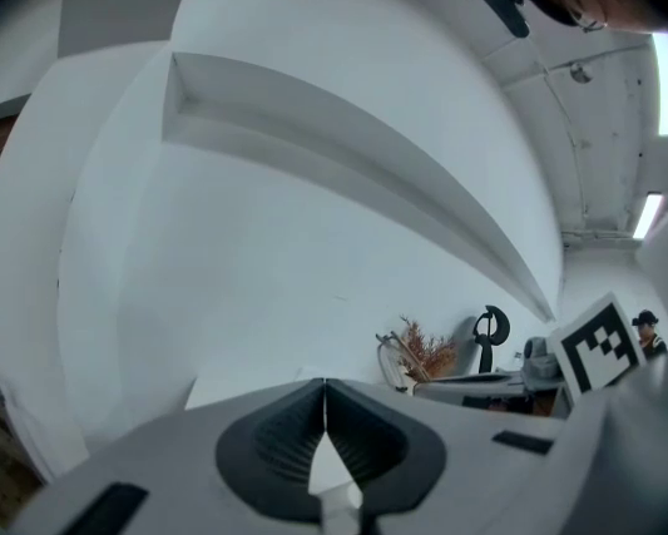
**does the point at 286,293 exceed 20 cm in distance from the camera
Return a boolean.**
True

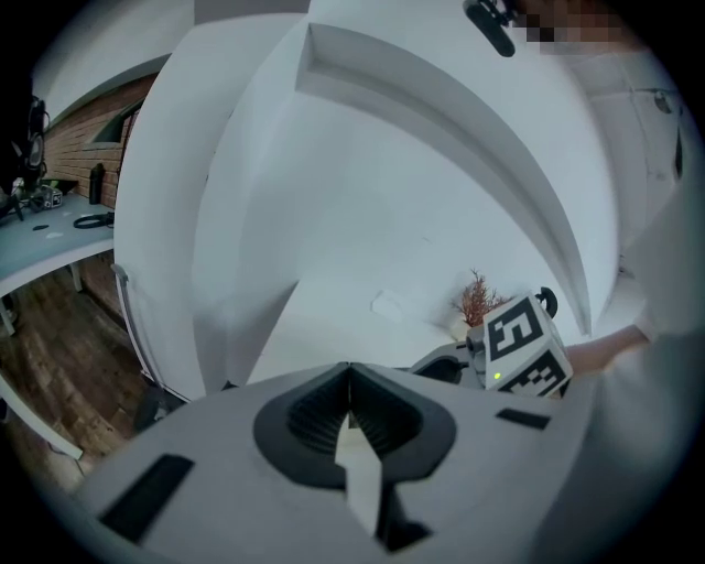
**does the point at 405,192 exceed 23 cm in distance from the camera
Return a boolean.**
True

